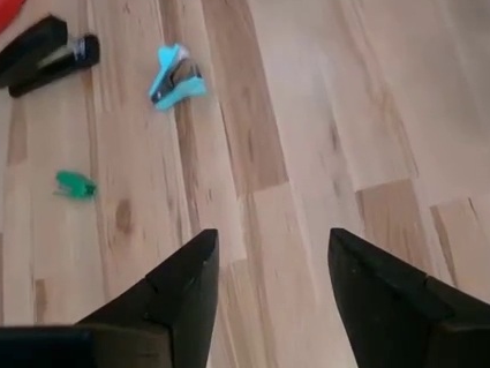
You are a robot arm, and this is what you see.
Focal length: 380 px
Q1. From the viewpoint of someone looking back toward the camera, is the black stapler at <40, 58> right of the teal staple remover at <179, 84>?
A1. yes

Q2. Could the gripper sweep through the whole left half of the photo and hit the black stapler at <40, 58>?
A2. yes

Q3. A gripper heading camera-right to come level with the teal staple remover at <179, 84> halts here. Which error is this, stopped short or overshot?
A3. overshot

